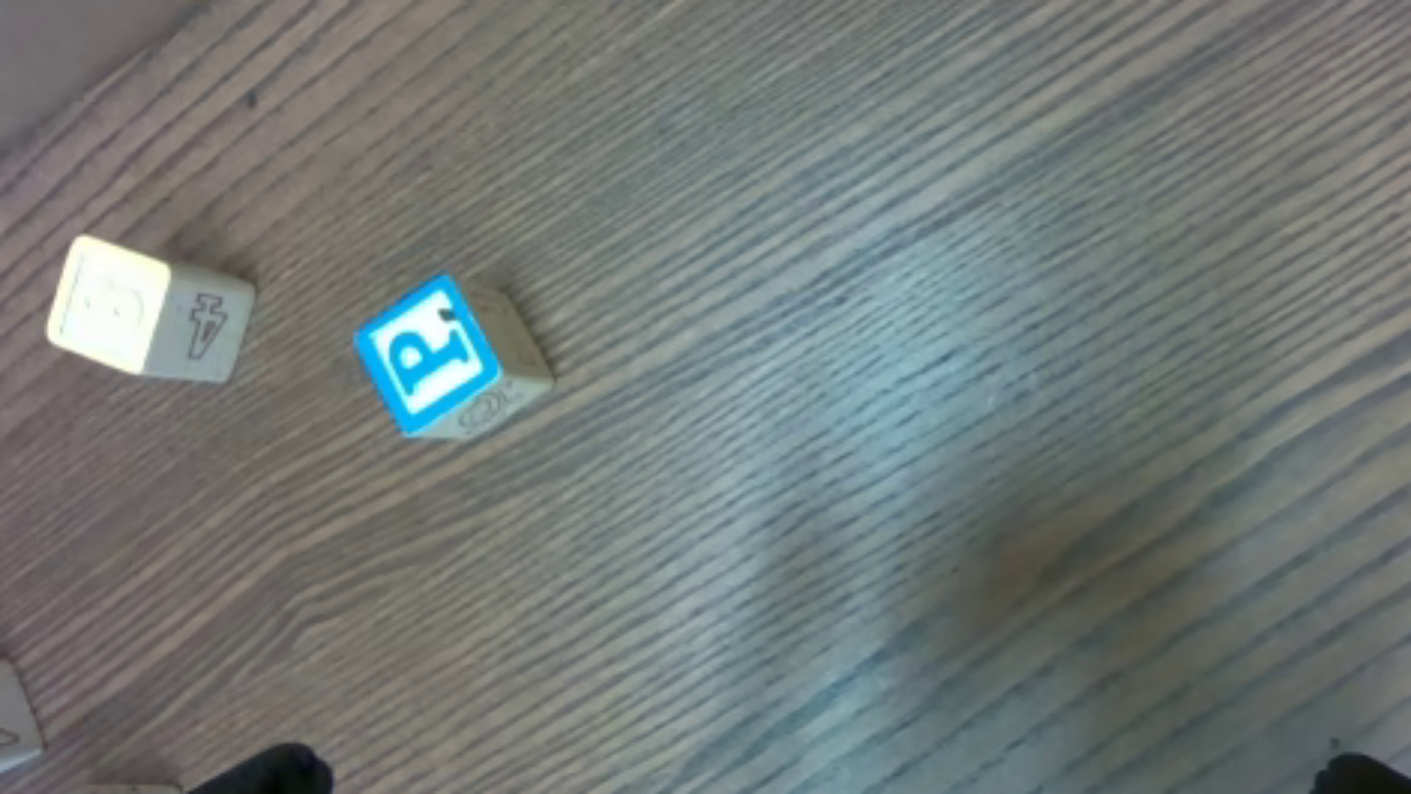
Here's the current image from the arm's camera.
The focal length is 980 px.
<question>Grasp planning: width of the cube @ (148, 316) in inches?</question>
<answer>1.2</answer>
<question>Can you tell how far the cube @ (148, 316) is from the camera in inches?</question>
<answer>9.6</answer>
